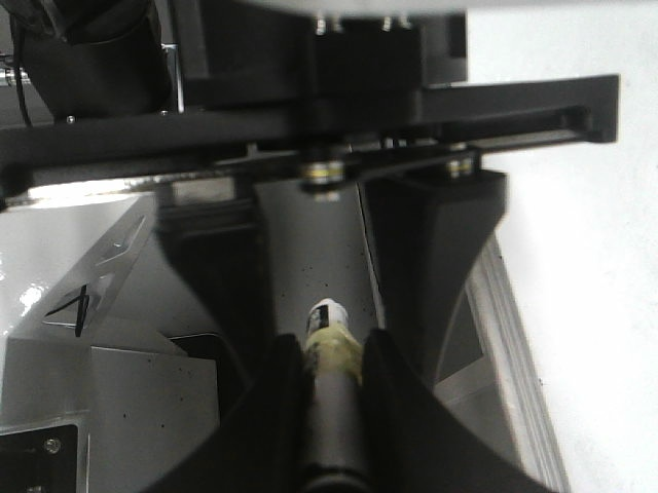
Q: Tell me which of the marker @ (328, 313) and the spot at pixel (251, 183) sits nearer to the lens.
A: The spot at pixel (251, 183)
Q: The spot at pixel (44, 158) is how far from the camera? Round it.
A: ~9 cm
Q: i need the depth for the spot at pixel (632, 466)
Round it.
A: ~21 cm
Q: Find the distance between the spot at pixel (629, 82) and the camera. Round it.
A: ~25 cm
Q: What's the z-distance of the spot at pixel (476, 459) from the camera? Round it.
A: ~7 cm
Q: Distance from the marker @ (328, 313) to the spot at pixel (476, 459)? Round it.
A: ~8 cm
